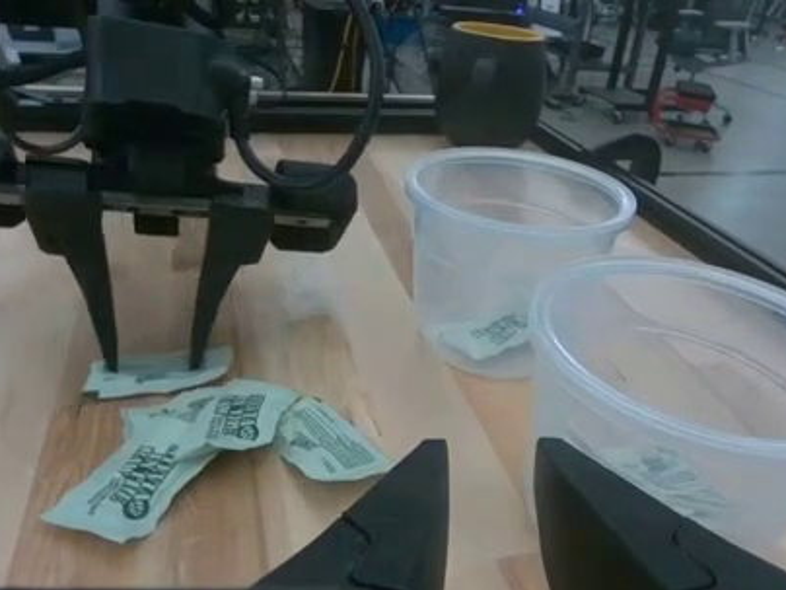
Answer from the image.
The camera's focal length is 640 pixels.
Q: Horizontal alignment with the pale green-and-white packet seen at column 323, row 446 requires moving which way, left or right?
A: left
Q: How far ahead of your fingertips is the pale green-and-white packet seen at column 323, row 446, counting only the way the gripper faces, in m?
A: 0.137
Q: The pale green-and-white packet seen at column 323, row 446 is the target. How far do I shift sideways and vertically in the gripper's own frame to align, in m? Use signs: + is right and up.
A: -0.055, -0.072
